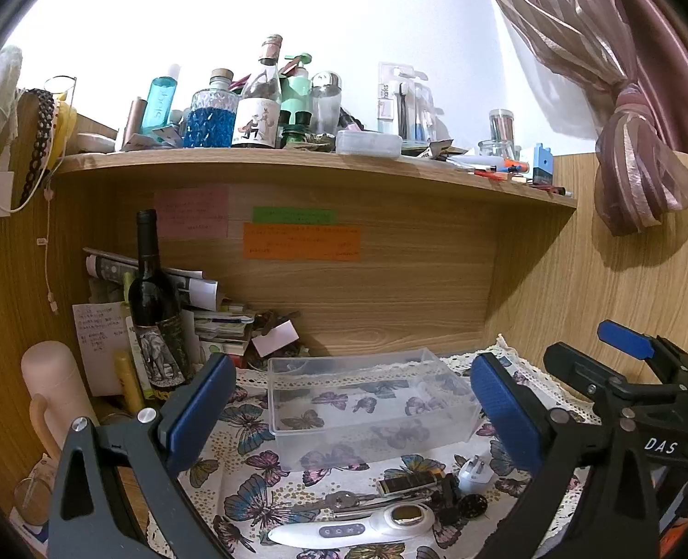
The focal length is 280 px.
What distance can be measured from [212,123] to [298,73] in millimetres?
195

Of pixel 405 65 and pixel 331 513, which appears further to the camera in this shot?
pixel 405 65

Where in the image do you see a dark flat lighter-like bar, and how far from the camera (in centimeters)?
[406,484], 24.6 centimeters

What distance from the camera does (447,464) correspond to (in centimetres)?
28.1

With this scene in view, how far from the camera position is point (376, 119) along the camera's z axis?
0.438 m

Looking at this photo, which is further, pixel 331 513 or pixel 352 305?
pixel 352 305

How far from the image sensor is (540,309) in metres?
0.434

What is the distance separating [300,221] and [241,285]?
15.3cm

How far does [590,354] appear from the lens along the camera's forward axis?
0.313 meters

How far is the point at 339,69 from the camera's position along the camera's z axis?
438 mm

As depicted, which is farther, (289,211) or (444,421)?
(289,211)

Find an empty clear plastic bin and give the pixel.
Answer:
(369, 403)

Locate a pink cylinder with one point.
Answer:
[54, 392]

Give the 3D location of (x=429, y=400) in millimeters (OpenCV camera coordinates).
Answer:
(139, 199, 421)

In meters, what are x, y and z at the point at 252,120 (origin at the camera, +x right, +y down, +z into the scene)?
(-0.100, -0.169, 0.258)

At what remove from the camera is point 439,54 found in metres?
0.460

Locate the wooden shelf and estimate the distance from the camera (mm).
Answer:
[307, 166], 260 mm

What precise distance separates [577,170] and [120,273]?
0.724 meters

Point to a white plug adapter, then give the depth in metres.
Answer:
(475, 470), 0.238 metres

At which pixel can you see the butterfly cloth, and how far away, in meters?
(257,493), 0.227 meters

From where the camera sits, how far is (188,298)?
351mm

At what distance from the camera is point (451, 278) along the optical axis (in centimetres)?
56.4

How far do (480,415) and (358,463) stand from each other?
215mm
